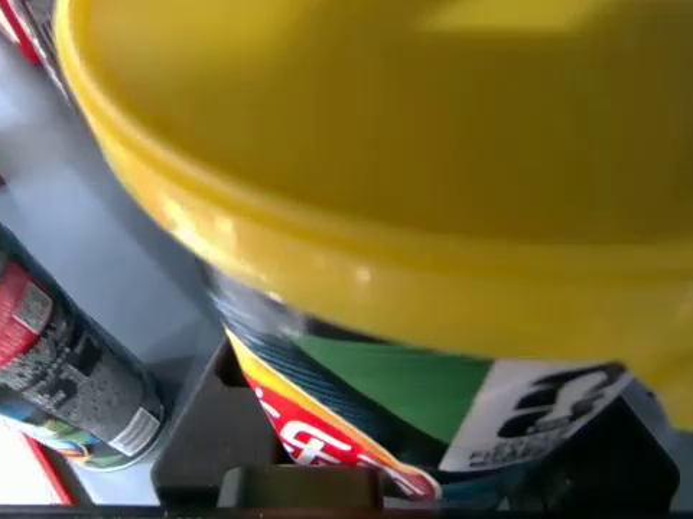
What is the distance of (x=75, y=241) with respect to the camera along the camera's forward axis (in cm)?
42.3

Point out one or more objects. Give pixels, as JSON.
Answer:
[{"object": "held chips can", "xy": [442, 188]}]

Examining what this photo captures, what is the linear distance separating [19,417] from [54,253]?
0.838ft

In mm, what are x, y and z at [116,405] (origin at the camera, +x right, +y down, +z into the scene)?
(-120, 77, 248)

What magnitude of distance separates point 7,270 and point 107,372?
87 mm

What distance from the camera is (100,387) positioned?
230mm

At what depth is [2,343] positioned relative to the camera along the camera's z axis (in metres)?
0.17

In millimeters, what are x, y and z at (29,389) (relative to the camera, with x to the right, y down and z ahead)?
(-128, 53, 192)

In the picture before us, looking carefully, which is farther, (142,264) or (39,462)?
(142,264)

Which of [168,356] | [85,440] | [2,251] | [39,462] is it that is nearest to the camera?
[2,251]

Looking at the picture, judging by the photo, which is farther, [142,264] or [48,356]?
[142,264]

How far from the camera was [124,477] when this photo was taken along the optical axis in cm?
29.1

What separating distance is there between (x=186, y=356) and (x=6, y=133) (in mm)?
367

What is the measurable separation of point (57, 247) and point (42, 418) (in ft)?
0.84

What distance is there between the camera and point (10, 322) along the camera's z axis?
0.17 meters

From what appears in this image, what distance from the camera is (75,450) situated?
248mm

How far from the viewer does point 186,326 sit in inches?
14.36

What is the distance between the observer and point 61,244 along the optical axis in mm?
422
